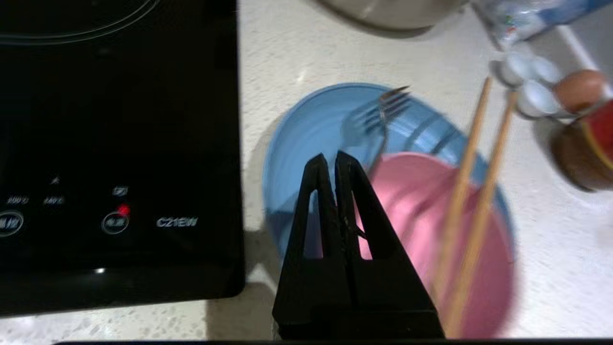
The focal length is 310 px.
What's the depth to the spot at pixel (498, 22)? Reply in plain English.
Measured from the camera, the spot at pixel (498, 22) is 0.359 metres away.
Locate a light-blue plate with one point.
(312, 129)
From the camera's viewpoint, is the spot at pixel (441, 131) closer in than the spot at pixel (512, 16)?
Yes.
